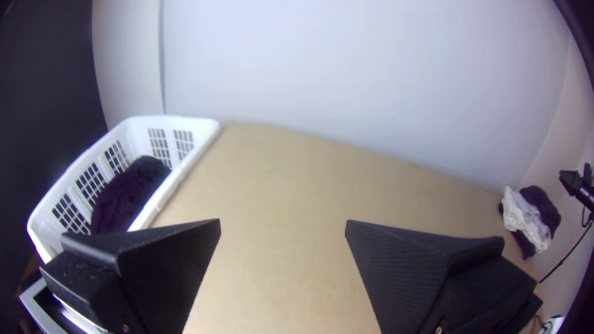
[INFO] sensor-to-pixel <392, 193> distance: 47 cm
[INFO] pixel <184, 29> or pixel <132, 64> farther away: Pixel <132, 64>
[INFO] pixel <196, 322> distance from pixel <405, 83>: 77 cm
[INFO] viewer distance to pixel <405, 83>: 55 cm
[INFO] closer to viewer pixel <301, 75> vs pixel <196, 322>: Pixel <196, 322>
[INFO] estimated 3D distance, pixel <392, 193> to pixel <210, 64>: 70 cm
